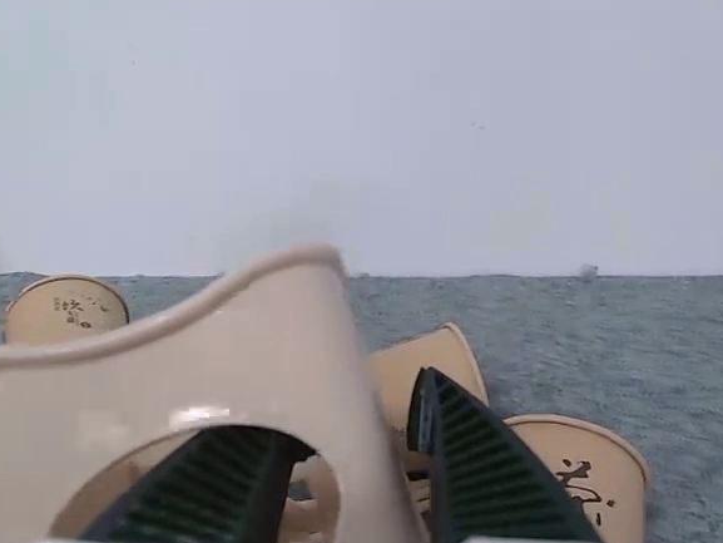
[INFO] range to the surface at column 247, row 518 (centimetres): 8.6
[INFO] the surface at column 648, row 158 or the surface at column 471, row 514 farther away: surface at column 648, row 158
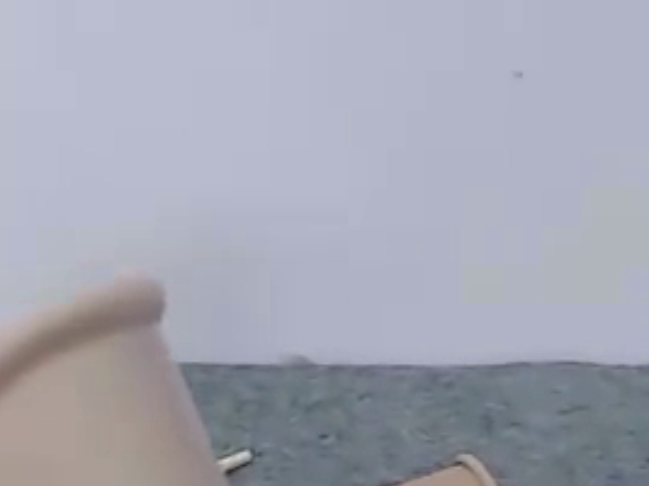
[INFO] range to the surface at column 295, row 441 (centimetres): 45.5
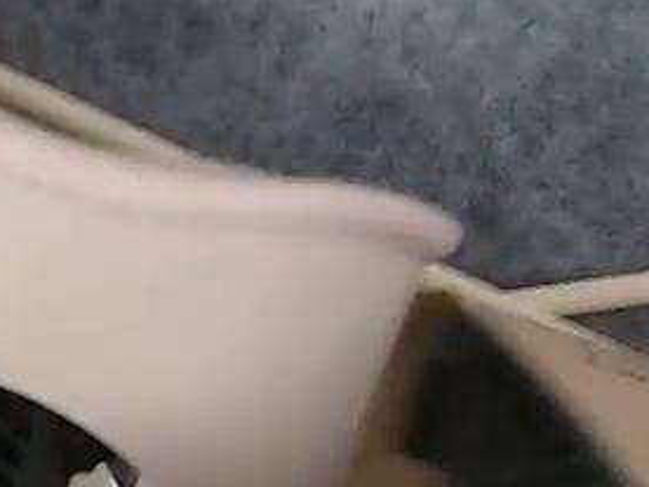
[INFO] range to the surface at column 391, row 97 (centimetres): 18.6
